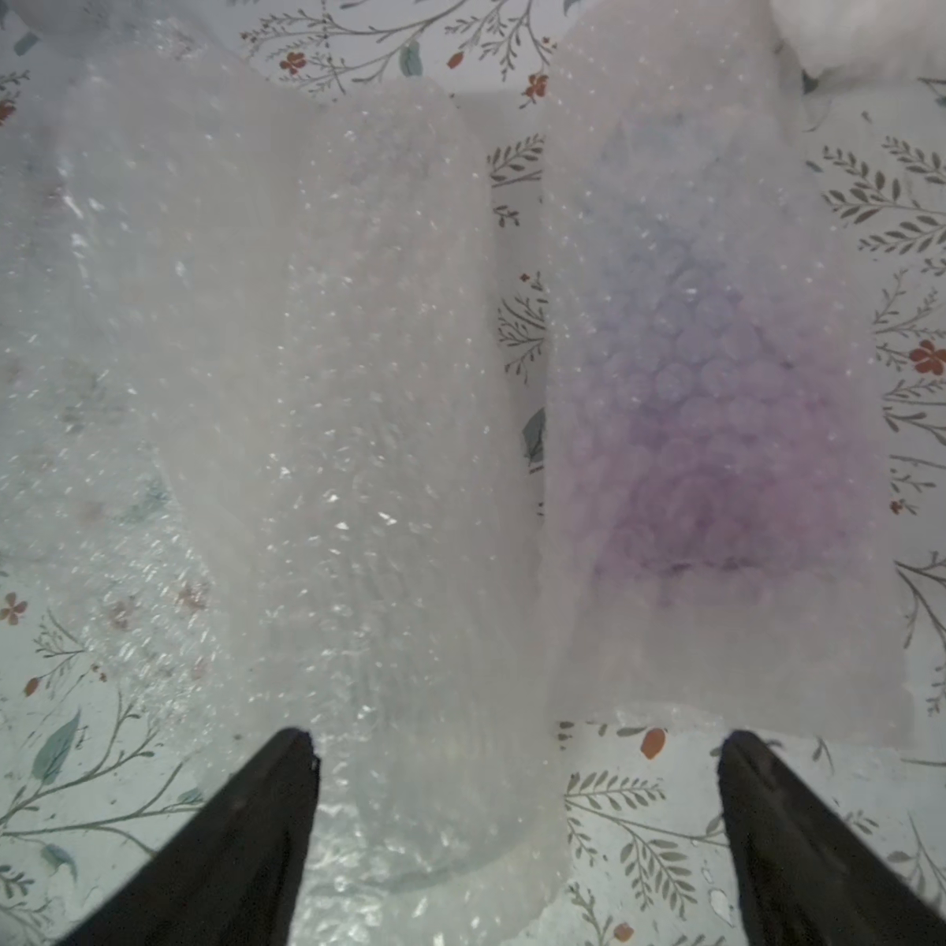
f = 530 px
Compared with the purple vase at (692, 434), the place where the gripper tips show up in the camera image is lower.
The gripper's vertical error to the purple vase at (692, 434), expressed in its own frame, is 1.5 in up.
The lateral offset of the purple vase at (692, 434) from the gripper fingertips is 1.6 in right.
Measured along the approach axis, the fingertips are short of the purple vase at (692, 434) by 2.1 in.
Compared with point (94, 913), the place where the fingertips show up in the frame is higher.
